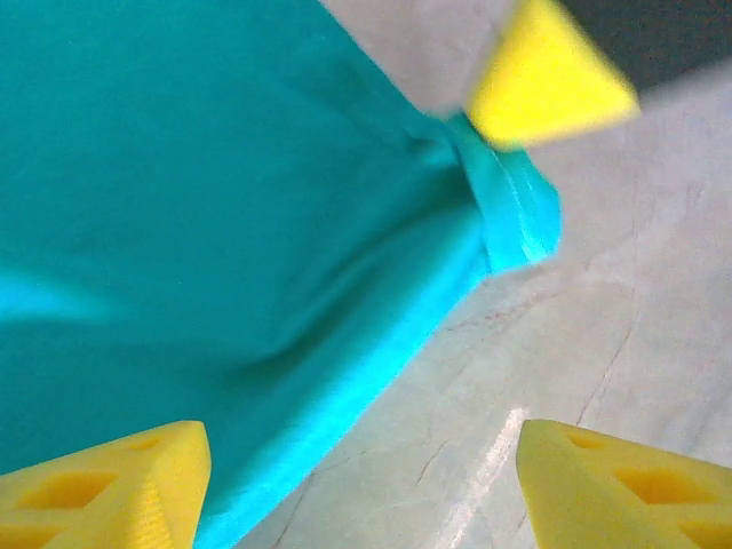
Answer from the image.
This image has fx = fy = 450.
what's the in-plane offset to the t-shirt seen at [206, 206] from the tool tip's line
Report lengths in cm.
6 cm to the left, then 2 cm up

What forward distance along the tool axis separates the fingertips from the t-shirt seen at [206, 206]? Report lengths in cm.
9 cm

